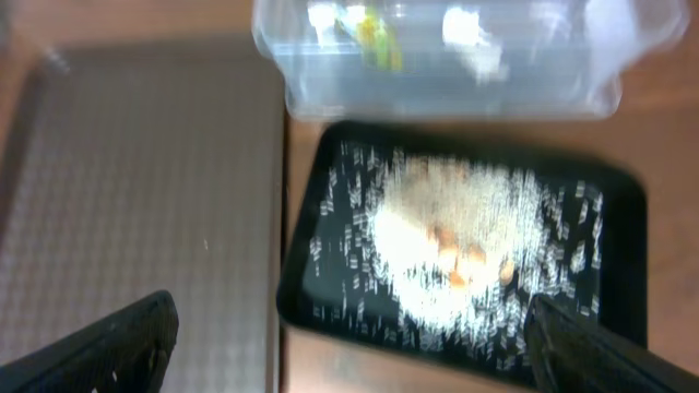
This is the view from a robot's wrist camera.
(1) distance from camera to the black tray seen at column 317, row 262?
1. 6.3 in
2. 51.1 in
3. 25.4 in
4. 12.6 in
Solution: 4.
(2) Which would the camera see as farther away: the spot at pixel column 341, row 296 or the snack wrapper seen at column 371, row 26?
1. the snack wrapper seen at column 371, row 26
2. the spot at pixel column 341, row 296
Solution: 1.
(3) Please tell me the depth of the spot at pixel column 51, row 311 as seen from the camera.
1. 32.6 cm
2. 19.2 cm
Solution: 1.
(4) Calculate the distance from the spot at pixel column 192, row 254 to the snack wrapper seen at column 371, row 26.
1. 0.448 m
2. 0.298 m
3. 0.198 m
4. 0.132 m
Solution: 2.
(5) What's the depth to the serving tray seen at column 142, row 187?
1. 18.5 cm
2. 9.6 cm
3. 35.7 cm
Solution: 3.
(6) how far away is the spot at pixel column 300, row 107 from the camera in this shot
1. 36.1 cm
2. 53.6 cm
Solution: 1.
